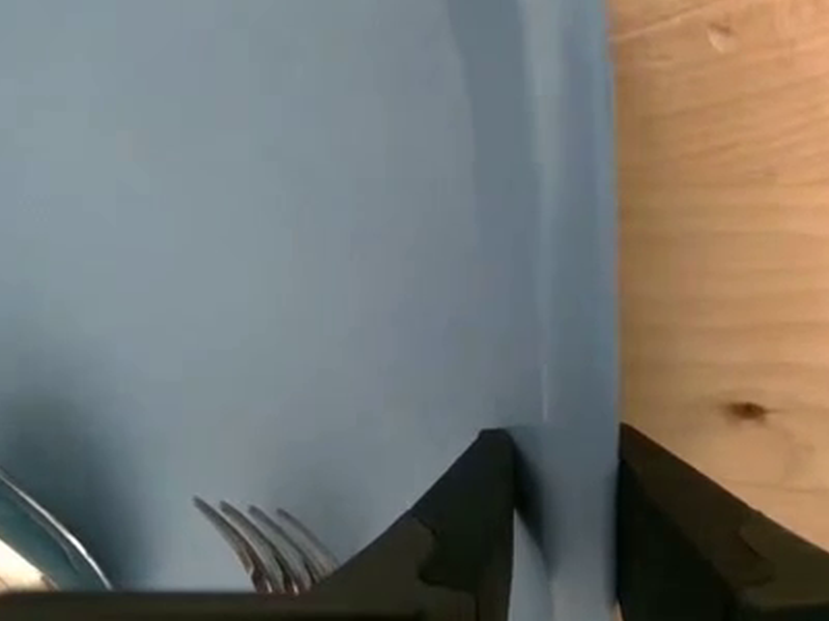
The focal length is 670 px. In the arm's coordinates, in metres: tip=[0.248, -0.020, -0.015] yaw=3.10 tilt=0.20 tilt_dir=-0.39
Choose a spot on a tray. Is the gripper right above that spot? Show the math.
Tray: at (575, 274)
Going straight down, the gripper lands at: (548, 450)
Error right in the image: about 0.004 m
Error up in the image: about 0.030 m
Image right, in the arm's axes = (cos(yaw), sin(yaw)) = (cos(3.10), sin(3.10)) = (-0.999, 0.042)
Image up, in the arm's axes = (-sin(yaw), cos(yaw)) = (-0.042, -0.999)
Move = error right * image right + error up * image up = 0.004 * (-0.999, 0.042) + 0.030 * (-0.042, -0.999) = (-0.005, -0.030) m
Goal = tip + move = (0.248, -0.020) + (-0.005, -0.030) = (0.243, -0.050) m
Distance to move = sqrt((-0.005)^2 + (-0.030)^2) = 0.030 m
Lined up (within 0.02 m)? 0.030 >= 0.02, so no
